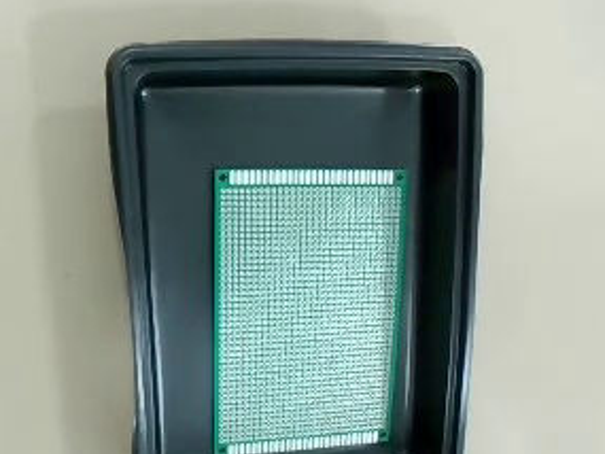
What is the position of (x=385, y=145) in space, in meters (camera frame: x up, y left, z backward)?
(0.033, -0.033, -0.307)

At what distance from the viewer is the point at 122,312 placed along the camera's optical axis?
288mm

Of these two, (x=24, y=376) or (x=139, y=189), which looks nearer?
(x=139, y=189)

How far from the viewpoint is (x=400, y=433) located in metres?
0.328

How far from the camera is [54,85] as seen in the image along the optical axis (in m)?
0.269

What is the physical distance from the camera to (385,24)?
0.307m

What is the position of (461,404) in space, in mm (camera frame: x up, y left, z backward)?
(-71, -67, -308)

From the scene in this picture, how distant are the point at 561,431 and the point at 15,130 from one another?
292 millimetres

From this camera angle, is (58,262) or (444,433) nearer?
(58,262)

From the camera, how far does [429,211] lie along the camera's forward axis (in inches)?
12.23

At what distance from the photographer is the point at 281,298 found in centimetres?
30.4

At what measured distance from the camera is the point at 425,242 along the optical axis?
0.314m

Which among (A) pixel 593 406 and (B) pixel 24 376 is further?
(A) pixel 593 406

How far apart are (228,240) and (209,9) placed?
0.292 feet

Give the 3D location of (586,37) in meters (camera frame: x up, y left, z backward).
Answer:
(0.091, -0.135, -0.340)

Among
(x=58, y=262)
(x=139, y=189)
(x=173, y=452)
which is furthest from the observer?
(x=173, y=452)

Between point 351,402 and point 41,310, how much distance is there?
136 mm

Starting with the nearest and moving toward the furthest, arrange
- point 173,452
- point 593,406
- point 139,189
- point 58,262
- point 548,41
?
1. point 139,189
2. point 58,262
3. point 173,452
4. point 548,41
5. point 593,406

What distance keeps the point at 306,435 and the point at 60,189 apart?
145 millimetres

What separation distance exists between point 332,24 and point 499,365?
17.1cm

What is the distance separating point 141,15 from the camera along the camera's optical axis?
0.275 m

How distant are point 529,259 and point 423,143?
8.1cm

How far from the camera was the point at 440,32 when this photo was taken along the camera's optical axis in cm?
31.5
